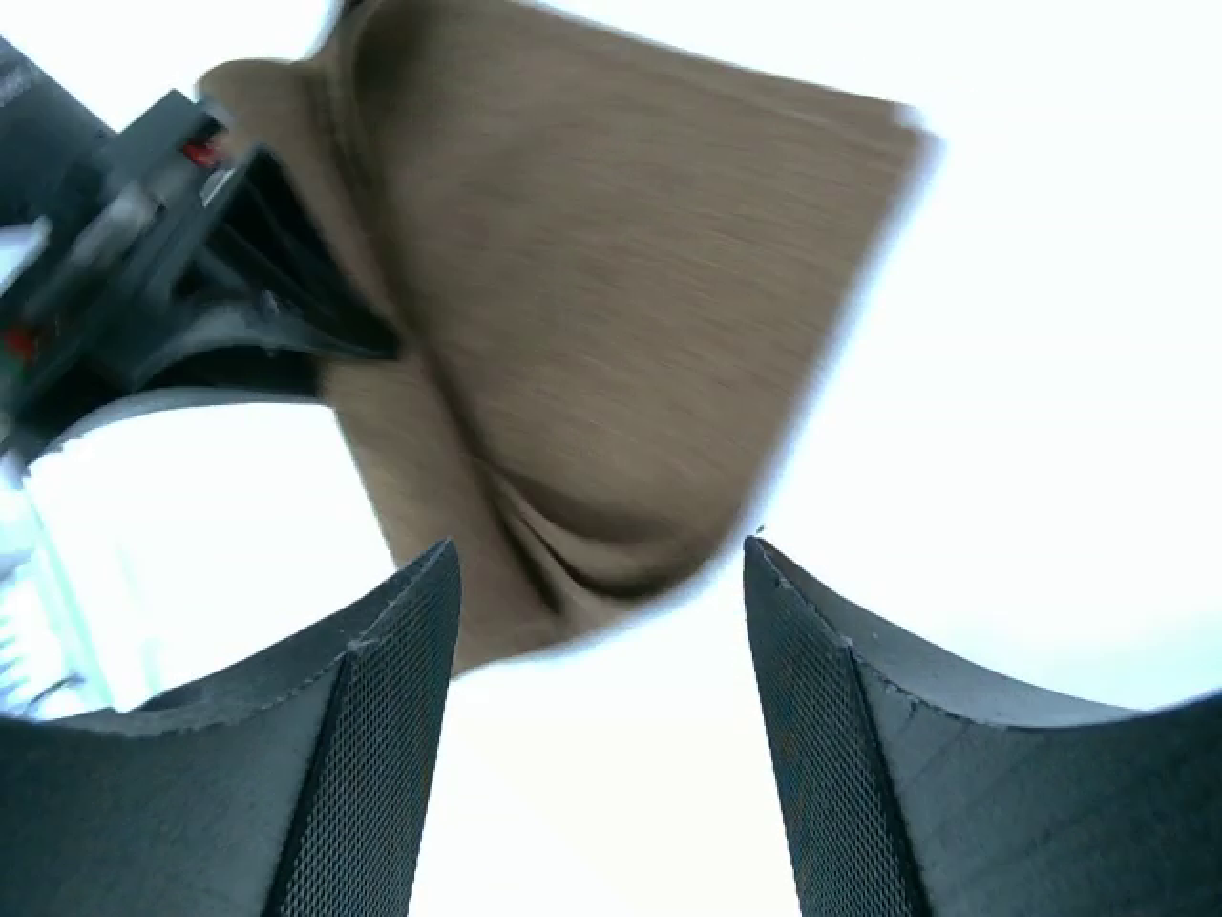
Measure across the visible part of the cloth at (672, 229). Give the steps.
Real size ≈ 20.1 cm
Endpoints: (325, 381), (904, 128)
Size in the image = √((904 - 325)² + (381 - 128)²) = 632 px
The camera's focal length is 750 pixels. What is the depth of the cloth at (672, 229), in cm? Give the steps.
Distance = focal length × real size / size in the image = 750 × 20.1 / 632 = 23.9 cm
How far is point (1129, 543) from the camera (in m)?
0.209
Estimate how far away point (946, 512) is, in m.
0.225
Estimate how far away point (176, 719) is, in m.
0.069
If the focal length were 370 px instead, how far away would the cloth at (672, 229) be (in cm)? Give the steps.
Distance = focal length × real size / size in the image = 370 × 20.1 / 632 = 11.8 cm
